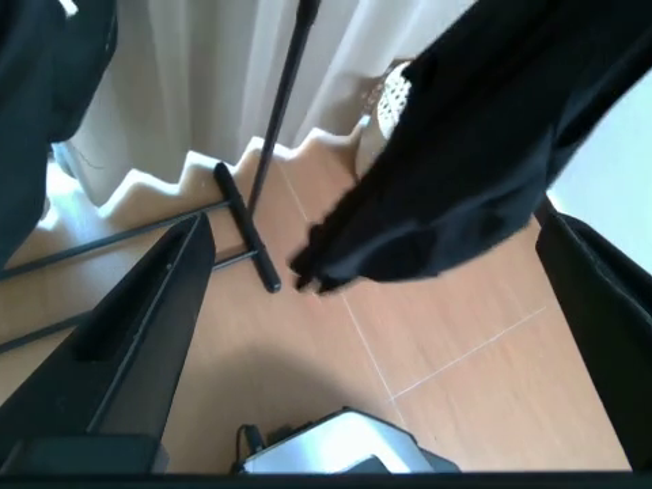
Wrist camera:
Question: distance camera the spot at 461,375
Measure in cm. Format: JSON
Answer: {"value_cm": 126.9}

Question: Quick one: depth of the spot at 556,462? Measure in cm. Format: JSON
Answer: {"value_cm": 124.8}

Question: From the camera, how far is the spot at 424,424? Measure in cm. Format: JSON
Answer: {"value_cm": 119.0}

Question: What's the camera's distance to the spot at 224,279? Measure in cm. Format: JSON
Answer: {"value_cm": 118.6}

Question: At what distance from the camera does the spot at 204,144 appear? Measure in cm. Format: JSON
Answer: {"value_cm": 121.5}

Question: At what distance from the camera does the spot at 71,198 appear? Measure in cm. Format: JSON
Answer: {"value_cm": 114.9}

